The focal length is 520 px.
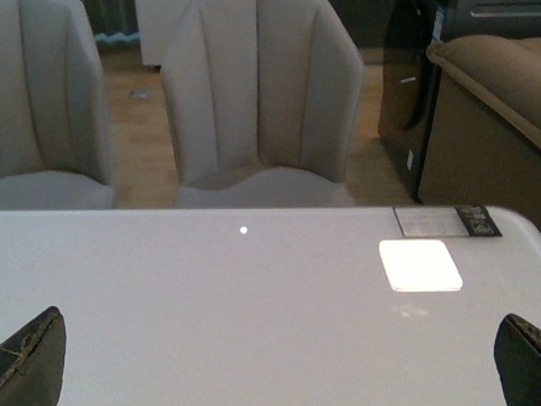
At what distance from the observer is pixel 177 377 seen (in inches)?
20.26

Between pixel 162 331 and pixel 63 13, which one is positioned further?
pixel 63 13

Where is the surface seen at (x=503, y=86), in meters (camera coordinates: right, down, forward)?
(0.602, -0.303, 1.396)

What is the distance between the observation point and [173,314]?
596 millimetres

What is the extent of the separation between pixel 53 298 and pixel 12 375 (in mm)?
586

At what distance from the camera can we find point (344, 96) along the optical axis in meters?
1.195

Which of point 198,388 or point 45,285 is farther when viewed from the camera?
point 45,285

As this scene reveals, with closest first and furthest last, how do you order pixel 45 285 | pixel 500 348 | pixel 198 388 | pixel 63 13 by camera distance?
1. pixel 500 348
2. pixel 198 388
3. pixel 45 285
4. pixel 63 13

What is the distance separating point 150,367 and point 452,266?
0.401m

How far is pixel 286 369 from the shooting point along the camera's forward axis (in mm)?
534

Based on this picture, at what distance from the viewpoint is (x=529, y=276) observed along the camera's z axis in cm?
67.5

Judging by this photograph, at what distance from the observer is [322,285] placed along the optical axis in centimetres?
64.7

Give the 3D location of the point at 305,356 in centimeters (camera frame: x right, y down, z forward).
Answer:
(3.6, 16.1, 54.9)

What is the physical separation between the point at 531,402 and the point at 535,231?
2.446 ft

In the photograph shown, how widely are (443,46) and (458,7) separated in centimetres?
14.2

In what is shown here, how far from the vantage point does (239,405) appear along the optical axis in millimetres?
490

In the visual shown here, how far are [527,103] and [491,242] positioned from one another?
69.5cm

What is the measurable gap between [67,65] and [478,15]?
4.374ft

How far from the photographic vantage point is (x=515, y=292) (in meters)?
0.650

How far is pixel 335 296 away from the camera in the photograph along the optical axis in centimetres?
63.2

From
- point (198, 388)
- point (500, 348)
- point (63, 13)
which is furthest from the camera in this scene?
point (63, 13)

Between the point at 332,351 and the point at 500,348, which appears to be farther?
the point at 332,351

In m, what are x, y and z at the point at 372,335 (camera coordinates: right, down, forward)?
(0.111, 0.146, 0.580)
